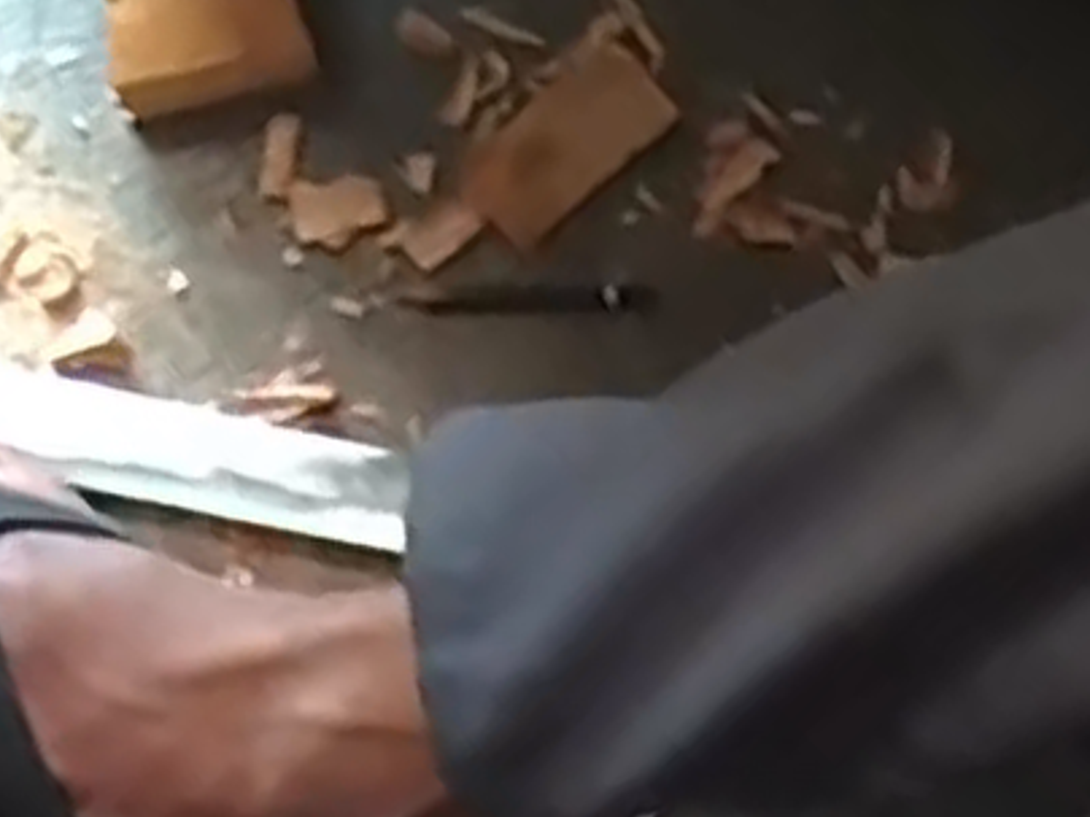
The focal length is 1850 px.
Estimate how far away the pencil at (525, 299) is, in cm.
59.8
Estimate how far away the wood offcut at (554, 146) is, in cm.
61.4
